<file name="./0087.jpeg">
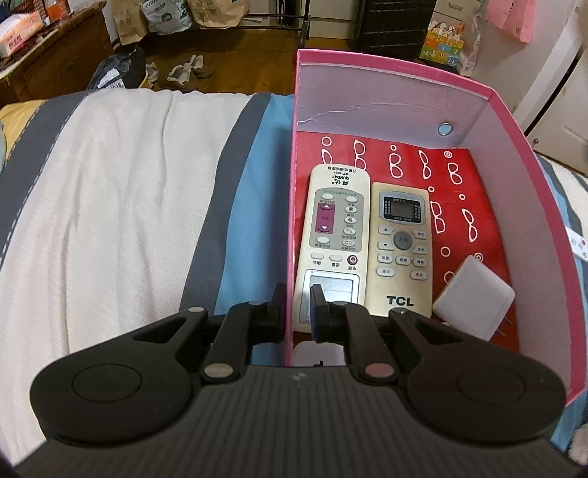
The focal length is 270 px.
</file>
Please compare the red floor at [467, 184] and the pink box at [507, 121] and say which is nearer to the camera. the pink box
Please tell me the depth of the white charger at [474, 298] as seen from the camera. about 6.9 inches
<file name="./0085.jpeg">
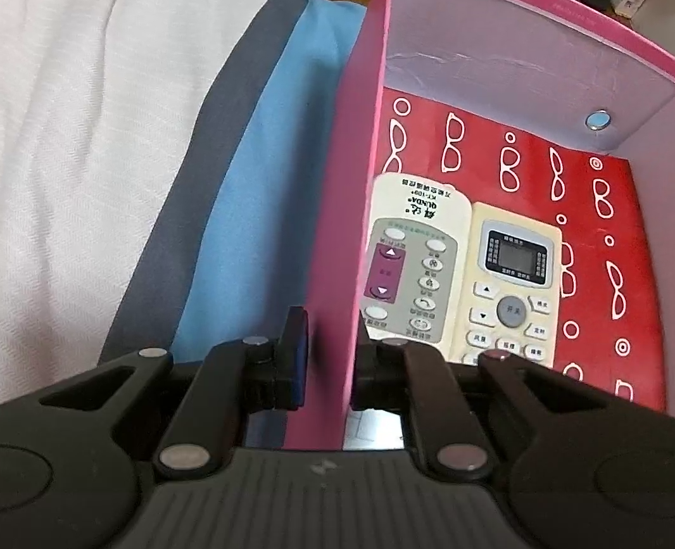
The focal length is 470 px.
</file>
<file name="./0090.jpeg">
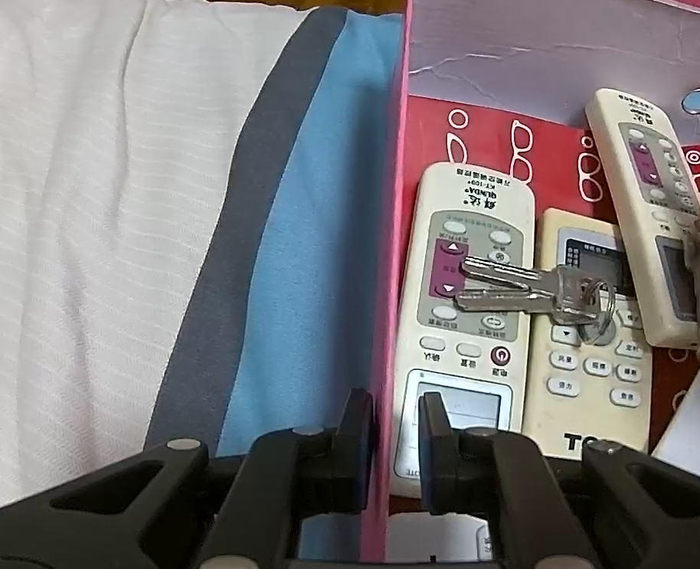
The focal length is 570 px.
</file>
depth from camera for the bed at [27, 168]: about 10.7 inches
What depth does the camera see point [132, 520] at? about 2.8 inches
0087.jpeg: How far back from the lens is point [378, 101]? about 9.4 inches
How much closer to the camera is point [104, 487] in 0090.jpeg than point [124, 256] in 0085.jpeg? 4.8 inches
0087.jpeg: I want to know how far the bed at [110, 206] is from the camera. about 9.4 inches
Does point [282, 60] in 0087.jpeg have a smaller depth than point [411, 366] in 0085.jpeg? no
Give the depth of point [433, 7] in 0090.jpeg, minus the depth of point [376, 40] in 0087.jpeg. -33.4 inches
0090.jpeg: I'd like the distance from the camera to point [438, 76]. about 10.6 inches
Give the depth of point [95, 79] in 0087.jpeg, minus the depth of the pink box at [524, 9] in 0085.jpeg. 13.7 inches
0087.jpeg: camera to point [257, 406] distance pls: about 1.9 inches
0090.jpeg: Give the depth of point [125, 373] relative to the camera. about 8.8 inches
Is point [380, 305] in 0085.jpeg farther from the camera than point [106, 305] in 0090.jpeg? no
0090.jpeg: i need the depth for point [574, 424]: about 7.8 inches
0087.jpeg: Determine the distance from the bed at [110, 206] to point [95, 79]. about 25.4 inches
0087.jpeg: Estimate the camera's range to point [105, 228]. about 8.9 inches
